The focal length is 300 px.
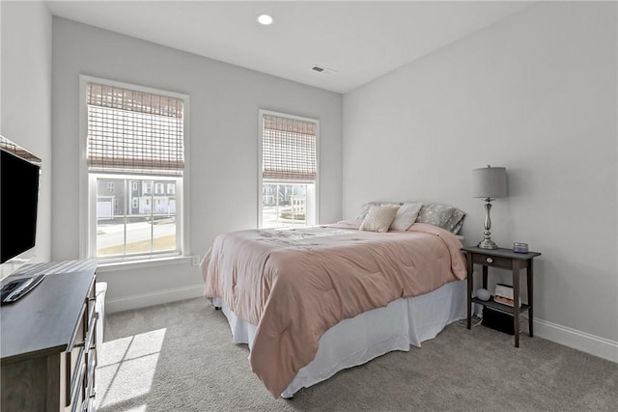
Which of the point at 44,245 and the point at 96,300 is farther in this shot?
the point at 44,245

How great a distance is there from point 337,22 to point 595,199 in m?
2.63

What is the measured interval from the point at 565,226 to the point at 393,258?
4.73 ft

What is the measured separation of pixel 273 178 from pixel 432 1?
2.60 m

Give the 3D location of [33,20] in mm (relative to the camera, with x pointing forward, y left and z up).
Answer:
(2205, 2031, 1366)

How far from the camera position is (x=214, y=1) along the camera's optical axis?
8.52ft

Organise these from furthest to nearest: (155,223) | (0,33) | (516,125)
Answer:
(155,223) > (516,125) > (0,33)

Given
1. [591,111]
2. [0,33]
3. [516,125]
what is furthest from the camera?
[516,125]

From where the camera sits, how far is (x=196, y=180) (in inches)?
139

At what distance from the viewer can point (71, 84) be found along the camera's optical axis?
2.88 metres

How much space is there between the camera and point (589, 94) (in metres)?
2.29

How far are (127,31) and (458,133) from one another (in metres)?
3.60

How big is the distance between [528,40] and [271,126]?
2878 mm

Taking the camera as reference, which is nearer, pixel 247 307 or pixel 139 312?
pixel 247 307

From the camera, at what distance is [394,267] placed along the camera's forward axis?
7.52 ft

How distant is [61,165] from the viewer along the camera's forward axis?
9.34 feet

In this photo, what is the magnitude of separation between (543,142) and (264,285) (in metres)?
2.58

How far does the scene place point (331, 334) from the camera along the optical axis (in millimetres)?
1934

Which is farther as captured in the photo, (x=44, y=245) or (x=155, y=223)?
(x=155, y=223)

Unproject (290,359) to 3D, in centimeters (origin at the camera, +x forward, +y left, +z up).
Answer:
(166, 10, -85)

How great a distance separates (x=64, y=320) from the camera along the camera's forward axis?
928 millimetres

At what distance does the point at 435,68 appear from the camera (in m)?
3.42

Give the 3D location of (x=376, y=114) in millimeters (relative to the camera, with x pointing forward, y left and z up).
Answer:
(4199, -941, 1287)
